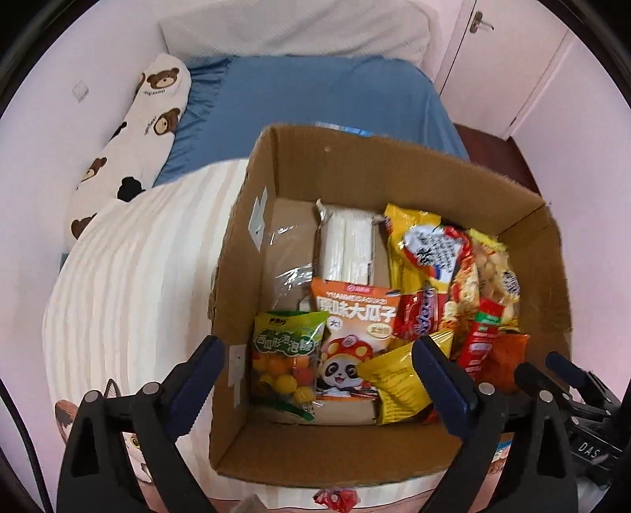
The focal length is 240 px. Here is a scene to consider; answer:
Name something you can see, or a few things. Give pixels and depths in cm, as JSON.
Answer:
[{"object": "pillow", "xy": [138, 118], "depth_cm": 68.0}, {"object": "green-yellow candy bag", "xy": [286, 359], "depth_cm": 17.6}, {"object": "brown cardboard box", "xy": [394, 174], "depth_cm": 21.1}, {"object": "blanket", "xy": [130, 284], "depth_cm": 21.8}, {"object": "sheet", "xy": [308, 95], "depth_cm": 82.9}]

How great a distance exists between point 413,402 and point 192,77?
5.021 ft

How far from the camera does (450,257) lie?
0.226 metres

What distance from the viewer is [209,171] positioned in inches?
11.87

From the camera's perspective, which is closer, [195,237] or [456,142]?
[195,237]

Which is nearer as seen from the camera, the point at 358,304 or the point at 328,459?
the point at 328,459

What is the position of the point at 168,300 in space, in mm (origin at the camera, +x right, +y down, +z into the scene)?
(-155, 37, 217)

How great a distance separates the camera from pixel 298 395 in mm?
172

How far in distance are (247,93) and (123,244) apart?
94.4 cm

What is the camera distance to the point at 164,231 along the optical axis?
0.247m

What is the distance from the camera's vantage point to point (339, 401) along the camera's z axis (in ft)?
0.662

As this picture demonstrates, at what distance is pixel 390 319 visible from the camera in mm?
204

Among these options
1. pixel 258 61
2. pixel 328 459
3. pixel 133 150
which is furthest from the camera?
pixel 258 61

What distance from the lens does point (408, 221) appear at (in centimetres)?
25.1

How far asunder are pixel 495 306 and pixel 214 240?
299mm

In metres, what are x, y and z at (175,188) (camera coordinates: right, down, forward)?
(-0.208, -0.113, 0.300)

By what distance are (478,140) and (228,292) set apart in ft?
6.961

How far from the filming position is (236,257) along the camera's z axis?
15.6cm
